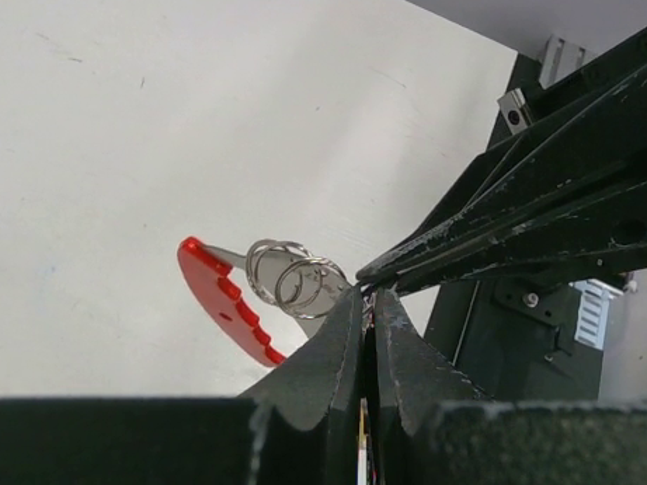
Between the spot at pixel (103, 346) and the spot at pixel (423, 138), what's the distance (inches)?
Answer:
My estimate is 14.3 in.
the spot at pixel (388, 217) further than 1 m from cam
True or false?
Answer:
false
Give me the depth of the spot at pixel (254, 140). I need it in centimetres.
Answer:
Looks like 54.5 cm.
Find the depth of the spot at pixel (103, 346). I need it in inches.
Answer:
Its depth is about 17.2 in.
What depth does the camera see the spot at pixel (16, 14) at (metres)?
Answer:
0.573 m or so.
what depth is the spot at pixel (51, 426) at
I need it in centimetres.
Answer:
Around 3.5 cm.
